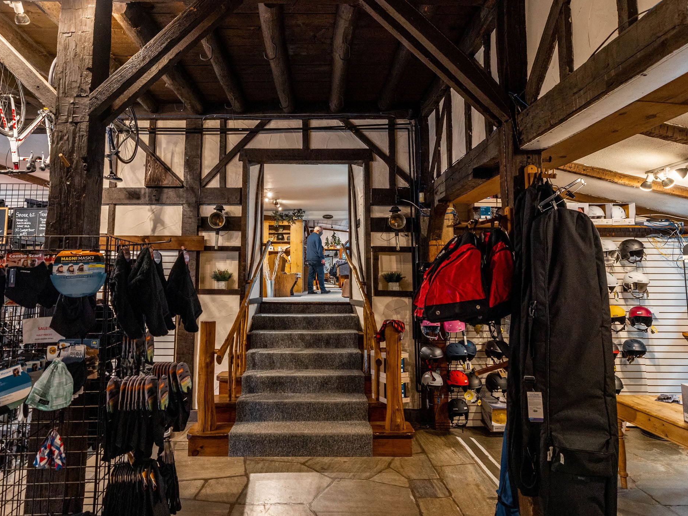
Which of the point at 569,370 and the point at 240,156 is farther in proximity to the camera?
the point at 240,156

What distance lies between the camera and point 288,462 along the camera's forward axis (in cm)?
395

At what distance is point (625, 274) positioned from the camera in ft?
19.8

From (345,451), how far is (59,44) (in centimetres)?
422

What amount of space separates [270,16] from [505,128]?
7.64 ft

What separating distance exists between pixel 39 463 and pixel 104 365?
1.83 feet

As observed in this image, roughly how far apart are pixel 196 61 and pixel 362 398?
4358 millimetres

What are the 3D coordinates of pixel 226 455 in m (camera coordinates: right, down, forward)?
(-1.20, 1.99, 3.76)

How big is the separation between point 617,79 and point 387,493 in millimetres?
3390

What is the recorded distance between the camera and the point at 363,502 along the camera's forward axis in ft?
10.8

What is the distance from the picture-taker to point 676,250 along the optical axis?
6.38m

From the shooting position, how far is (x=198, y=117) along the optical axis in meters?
5.45

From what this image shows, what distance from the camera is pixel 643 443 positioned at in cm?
527

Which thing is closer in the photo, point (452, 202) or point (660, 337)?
point (452, 202)

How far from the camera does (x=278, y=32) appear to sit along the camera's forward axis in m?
3.80

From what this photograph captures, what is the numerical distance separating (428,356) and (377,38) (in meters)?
3.72

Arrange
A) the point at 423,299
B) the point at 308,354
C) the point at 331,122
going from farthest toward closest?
1. the point at 331,122
2. the point at 308,354
3. the point at 423,299

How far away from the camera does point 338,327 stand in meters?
5.56

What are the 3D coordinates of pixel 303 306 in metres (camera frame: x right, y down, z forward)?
(-0.66, 0.74, 5.89)

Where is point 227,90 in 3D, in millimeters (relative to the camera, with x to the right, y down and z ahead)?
(-1508, -2142, 4784)

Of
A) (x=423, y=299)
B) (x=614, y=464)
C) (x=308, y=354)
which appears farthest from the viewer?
(x=308, y=354)

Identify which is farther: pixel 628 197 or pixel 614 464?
pixel 628 197

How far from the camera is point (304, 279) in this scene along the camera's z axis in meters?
11.9
